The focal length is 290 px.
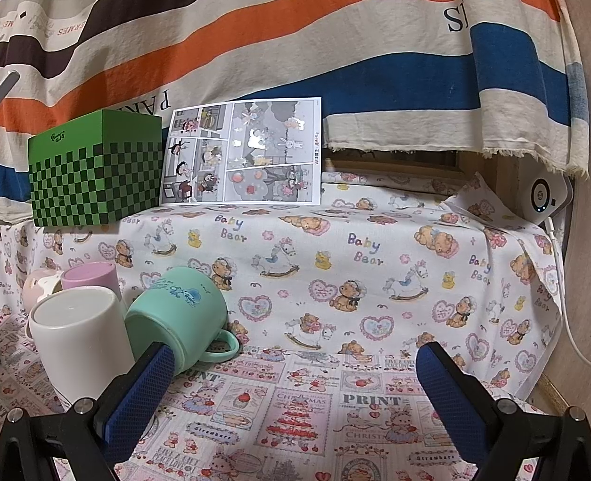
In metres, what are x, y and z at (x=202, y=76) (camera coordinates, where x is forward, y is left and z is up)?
(0.376, 0.140, 0.252)

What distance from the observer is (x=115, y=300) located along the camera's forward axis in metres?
0.174

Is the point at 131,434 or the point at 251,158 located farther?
the point at 251,158

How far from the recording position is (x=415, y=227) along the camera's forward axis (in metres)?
0.264

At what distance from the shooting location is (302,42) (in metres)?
0.339

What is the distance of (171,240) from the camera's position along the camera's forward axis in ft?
0.961

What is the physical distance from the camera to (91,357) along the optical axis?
0.458 feet

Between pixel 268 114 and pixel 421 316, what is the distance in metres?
0.325

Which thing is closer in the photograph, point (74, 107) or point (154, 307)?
point (154, 307)

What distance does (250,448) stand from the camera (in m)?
0.174

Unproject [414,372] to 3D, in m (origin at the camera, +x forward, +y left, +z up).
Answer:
(0.265, -0.126, -0.137)

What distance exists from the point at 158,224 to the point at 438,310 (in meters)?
0.315

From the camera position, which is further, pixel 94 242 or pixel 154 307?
pixel 94 242

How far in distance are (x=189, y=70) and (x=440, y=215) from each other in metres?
0.416

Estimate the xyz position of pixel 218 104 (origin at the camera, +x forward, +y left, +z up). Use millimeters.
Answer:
(390, 114, 204)

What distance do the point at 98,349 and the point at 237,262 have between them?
6.58 inches

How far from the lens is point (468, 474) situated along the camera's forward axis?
0.130 metres

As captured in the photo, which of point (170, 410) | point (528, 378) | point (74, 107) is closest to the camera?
point (170, 410)

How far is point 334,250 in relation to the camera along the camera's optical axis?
0.889 feet

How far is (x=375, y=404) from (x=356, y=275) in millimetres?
124

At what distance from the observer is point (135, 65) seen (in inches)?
13.14

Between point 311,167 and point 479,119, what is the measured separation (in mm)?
219

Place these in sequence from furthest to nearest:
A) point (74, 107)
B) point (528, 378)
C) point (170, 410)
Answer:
1. point (74, 107)
2. point (528, 378)
3. point (170, 410)
